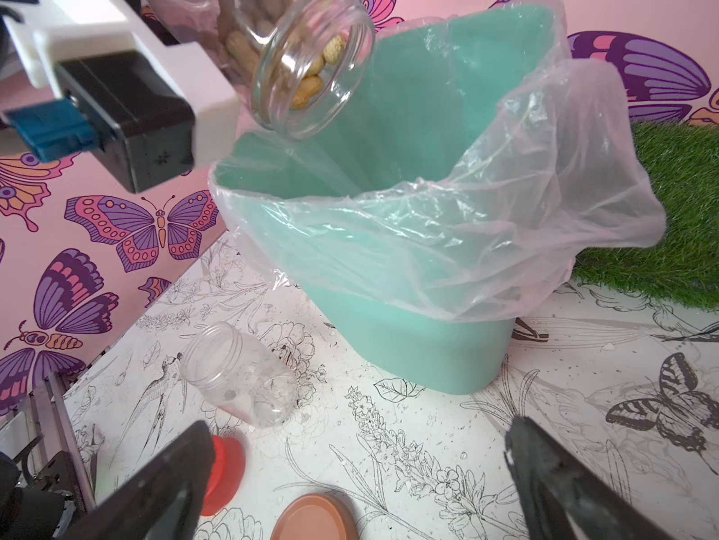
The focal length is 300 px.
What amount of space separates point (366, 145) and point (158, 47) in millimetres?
251

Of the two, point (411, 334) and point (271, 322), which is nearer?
point (411, 334)

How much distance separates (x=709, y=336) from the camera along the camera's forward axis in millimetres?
276

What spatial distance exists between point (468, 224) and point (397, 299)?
0.066 meters

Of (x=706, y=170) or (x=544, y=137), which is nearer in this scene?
(x=544, y=137)

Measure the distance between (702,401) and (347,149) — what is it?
1.235 ft

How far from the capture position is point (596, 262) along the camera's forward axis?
0.326m

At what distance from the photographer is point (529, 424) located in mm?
88

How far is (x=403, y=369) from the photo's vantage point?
324 millimetres

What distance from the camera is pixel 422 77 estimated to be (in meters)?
0.279

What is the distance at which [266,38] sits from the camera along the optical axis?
0.507ft

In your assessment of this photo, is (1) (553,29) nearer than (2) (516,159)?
No

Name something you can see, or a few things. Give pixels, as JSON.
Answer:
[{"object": "thin clear liner bag", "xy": [519, 196]}]

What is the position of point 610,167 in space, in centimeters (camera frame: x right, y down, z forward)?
(11.2, -4.2, 13.4)

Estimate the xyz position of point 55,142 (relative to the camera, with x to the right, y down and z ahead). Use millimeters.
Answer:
(-90, -35, 89)

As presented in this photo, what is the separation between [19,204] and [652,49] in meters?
0.941

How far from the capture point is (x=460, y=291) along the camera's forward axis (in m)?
0.141

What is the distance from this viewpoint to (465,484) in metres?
0.275
